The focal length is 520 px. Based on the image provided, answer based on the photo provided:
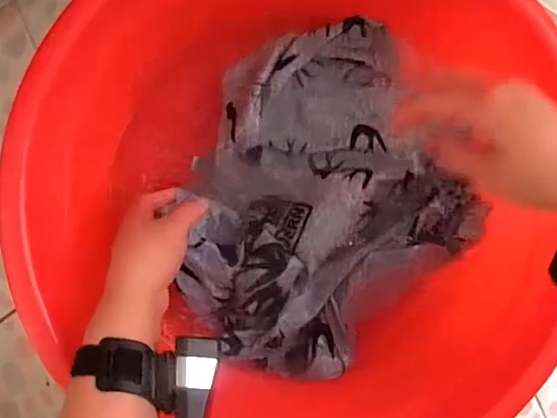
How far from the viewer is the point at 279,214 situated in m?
0.485

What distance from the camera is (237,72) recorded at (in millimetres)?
482

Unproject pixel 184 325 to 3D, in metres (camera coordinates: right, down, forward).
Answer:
(-0.091, 0.107, 0.480)

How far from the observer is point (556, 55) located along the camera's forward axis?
36.8cm

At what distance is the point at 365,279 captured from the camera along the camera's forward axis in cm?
48.9

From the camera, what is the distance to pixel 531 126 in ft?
0.840

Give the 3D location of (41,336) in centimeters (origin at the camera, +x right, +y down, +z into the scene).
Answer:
(-18.8, 9.3, 36.9)

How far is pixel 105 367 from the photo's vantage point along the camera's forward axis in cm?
30.9

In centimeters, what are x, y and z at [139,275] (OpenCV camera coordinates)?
(-9.9, 4.5, 35.9)

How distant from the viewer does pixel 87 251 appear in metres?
0.421

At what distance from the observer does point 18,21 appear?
508 mm

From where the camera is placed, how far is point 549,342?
0.382 m
